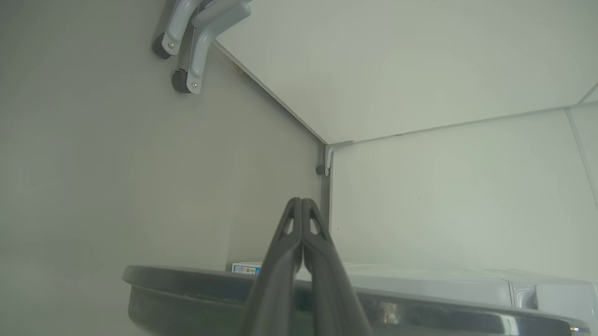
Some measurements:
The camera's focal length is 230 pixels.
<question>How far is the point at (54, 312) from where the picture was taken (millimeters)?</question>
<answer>about 344 millimeters</answer>
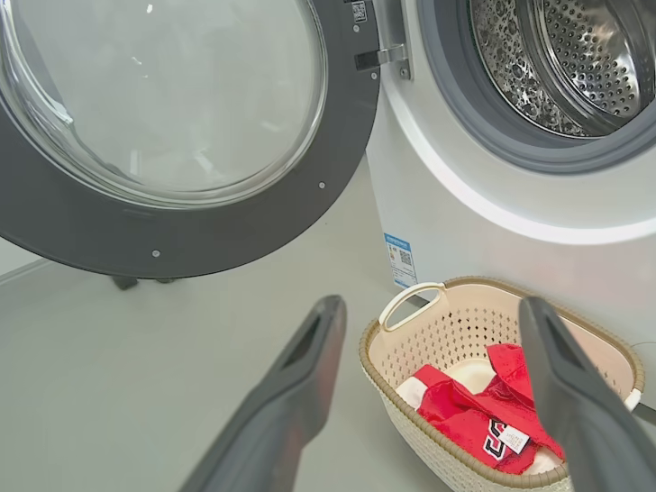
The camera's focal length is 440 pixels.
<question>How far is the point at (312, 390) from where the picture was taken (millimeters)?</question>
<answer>about 88 millimeters</answer>
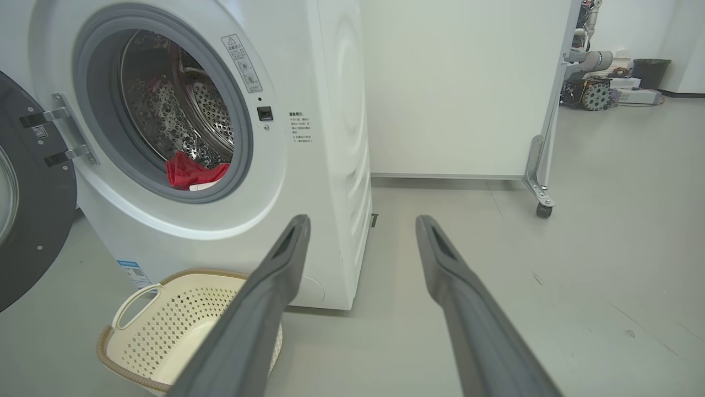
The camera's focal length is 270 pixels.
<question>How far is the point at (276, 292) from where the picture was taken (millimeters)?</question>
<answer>about 79 millimeters</answer>
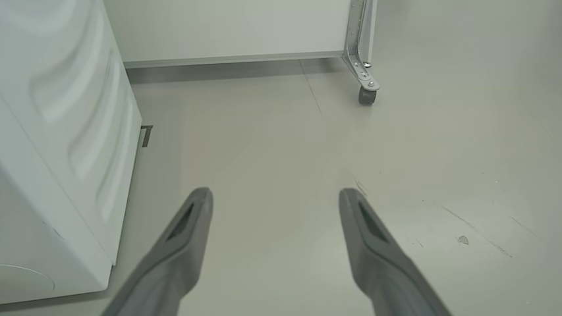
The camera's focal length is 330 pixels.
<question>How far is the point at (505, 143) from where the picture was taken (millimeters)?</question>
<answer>about 834 millimeters</answer>
